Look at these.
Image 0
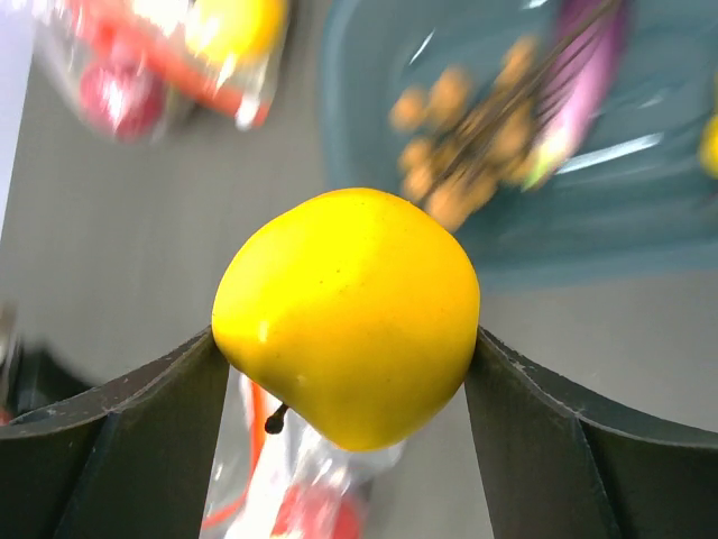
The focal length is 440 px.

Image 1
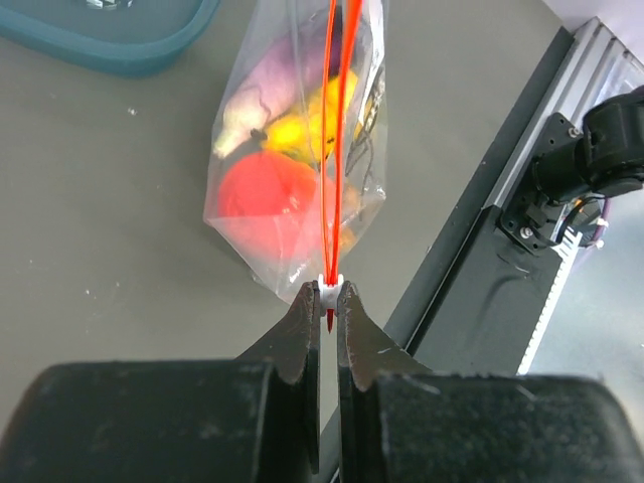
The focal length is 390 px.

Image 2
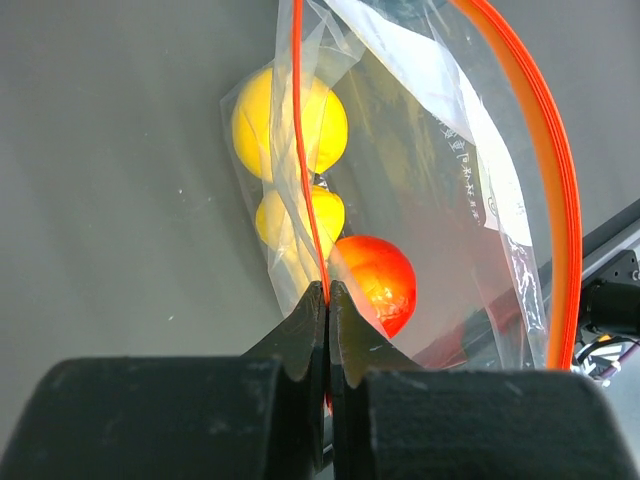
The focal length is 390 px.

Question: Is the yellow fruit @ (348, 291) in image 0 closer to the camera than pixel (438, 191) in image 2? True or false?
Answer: true

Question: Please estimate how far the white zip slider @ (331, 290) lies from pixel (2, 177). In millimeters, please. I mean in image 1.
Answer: 301 millimetres

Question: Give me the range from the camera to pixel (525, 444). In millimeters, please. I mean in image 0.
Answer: 93 millimetres

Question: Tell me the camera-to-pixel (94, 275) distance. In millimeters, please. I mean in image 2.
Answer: 263 millimetres

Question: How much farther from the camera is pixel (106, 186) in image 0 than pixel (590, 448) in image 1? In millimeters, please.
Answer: 503 millimetres

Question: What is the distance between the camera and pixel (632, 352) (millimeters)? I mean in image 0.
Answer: 302 millimetres

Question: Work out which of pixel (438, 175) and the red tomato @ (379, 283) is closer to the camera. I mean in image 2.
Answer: the red tomato @ (379, 283)

